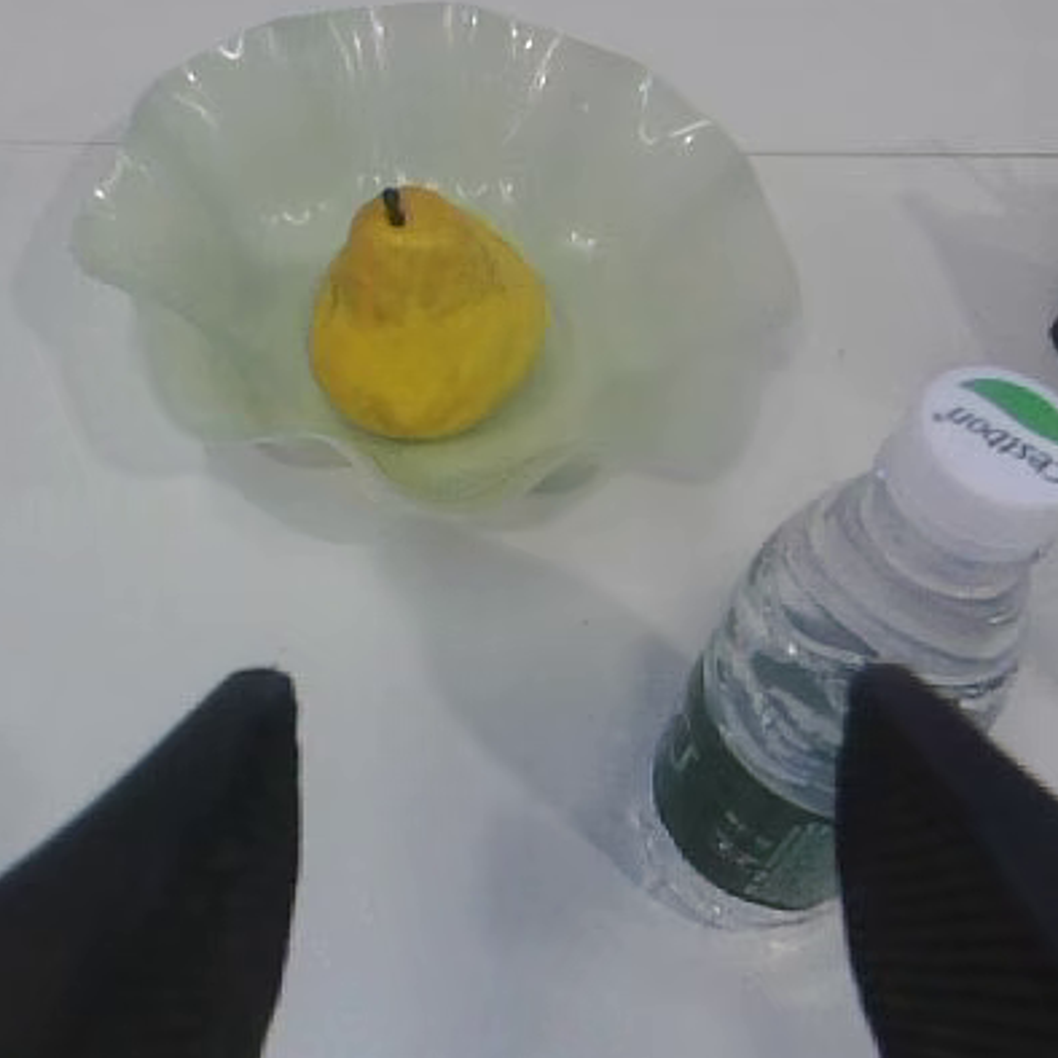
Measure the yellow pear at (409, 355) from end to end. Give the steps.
Physical size ≈ 7.1 cm
Edges: (369, 431), (481, 220)
Size in pixels = √((481 - 369)² + (431 - 220)²) = 239 px
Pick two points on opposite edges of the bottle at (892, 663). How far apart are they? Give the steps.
Physical size ≈ 5.4 cm
Edges: (743, 583), (991, 717)
Size in pixels = √((991 - 743)² + (717 - 583)²) = 282 px
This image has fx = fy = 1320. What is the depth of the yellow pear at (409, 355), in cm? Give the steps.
Depth = focal length · physical size / size in pixels = 1320 · 7.1 / 239 = 39.2 cm
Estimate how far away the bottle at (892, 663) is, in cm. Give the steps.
Depth = focal length · physical size / size in pixels = 1320 · 5.4 / 282 = 25.3 cm
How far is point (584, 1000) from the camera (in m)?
0.33
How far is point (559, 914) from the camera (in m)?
0.34
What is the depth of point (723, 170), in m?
0.45
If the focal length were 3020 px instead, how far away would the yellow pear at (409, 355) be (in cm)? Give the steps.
Depth = focal length · physical size / size in pixels = 3020 · 7.1 / 239 = 89.7 cm
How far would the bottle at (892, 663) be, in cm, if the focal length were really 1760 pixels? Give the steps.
Depth = focal length · physical size / size in pixels = 1760 · 5.4 / 282 = 33.7 cm
